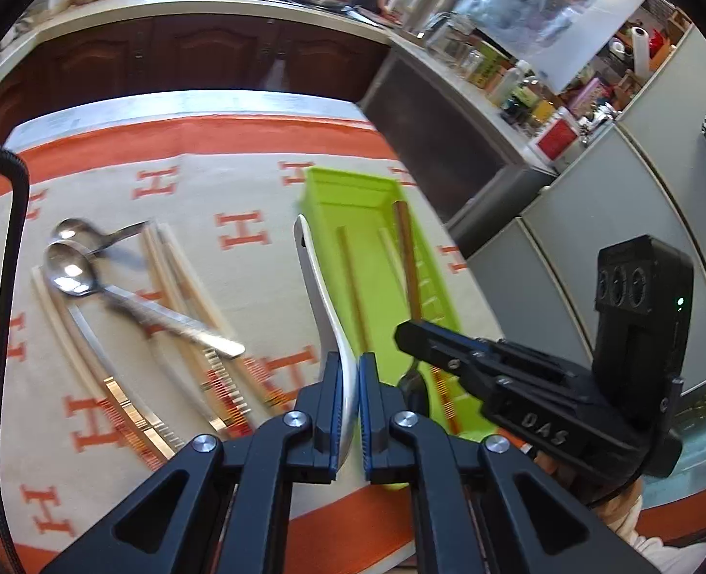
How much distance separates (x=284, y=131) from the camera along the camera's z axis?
0.378 m

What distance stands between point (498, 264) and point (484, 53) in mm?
719

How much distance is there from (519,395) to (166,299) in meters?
0.247

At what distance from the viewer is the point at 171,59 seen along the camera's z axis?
0.504m

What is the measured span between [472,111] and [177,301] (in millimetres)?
722

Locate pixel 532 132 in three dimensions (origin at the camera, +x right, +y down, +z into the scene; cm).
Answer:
(52.7, -44.8, 66.5)

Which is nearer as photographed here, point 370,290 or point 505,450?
point 505,450

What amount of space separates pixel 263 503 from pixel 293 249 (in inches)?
10.08

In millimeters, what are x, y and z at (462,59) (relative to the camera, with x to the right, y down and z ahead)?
(366, -755, 724)

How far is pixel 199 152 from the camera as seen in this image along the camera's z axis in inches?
11.64

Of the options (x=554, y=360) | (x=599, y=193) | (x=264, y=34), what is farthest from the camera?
(x=264, y=34)

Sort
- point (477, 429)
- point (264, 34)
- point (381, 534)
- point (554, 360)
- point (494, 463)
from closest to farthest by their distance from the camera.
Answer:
point (494, 463)
point (554, 360)
point (381, 534)
point (477, 429)
point (264, 34)

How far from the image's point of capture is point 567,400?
0.096m

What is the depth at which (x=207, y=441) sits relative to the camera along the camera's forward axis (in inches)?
2.63

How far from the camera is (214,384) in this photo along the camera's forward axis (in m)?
0.196

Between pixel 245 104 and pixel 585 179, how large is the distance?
655mm

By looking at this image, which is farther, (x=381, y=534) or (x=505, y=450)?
(x=381, y=534)

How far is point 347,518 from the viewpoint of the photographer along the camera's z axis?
0.184m

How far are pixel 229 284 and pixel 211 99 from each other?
337mm

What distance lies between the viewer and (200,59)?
1.819 feet

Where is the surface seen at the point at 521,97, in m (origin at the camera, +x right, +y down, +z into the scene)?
(0.474, -0.528, 0.606)

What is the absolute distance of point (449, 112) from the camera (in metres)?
0.661

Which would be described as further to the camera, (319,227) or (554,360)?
(319,227)
